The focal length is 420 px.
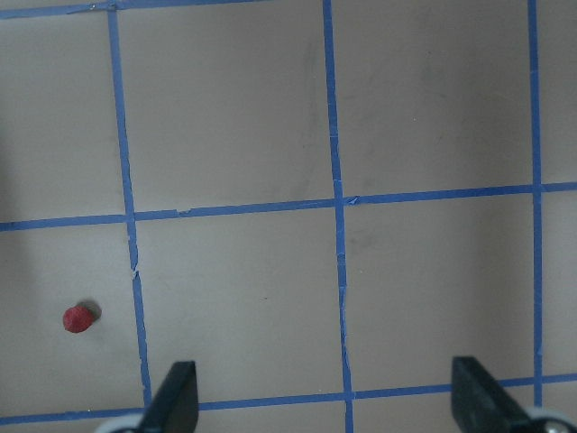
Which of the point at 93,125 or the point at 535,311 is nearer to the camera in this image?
the point at 93,125

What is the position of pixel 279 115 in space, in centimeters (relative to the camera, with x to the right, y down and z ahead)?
(-1.1, -11.9, 48.2)

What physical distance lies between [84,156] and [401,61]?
0.380 meters

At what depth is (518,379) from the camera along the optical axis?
518 mm

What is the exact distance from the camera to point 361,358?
0.510m

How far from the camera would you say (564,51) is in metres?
0.483

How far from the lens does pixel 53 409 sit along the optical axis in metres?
0.504

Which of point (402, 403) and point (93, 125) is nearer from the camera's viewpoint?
point (93, 125)

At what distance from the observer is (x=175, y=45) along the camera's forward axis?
47.2cm

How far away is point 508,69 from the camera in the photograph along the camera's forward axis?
19.04 inches

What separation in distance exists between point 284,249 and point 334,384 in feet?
0.584

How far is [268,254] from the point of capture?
0.496 meters

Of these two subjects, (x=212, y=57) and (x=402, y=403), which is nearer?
(x=212, y=57)

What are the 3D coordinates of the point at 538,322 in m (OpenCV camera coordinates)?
(0.305, 0.128, 0.512)

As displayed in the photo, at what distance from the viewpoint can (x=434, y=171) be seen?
0.492 m

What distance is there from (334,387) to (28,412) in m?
0.373

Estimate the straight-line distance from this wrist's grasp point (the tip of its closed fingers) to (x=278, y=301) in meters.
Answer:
0.344

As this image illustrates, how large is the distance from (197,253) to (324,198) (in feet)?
0.533

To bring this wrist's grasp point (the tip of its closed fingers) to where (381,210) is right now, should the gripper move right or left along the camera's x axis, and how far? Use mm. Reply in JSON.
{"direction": "right", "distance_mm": 97}

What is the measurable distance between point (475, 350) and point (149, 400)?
403 mm

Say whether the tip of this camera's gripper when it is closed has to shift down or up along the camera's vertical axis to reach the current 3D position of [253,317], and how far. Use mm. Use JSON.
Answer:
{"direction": "down", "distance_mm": 62}

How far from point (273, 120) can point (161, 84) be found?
133 mm

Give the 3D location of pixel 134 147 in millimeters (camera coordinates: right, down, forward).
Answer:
(-178, -81, 481)

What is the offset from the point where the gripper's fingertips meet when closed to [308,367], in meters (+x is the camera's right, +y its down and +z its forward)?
(0.011, 0.124, 0.349)

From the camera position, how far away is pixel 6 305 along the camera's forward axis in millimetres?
492
